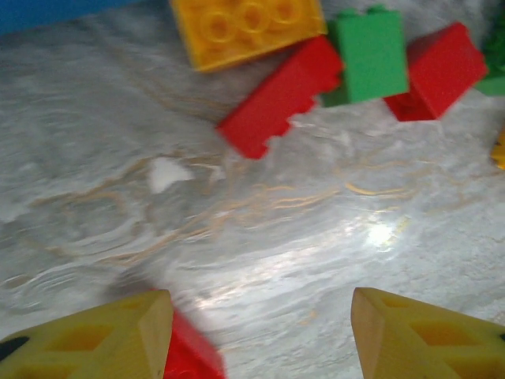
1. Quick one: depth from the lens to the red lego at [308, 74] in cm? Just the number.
14.1
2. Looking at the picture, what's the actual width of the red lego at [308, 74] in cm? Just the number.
2.1
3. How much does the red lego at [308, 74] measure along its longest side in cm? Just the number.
6.4
